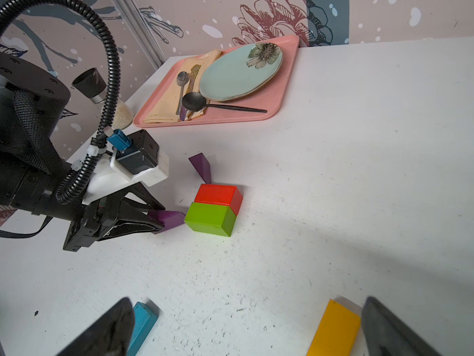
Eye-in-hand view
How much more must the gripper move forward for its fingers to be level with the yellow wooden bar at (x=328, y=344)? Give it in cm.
5.5 centimetres or so.
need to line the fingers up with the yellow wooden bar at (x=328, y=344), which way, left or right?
Easy: right.
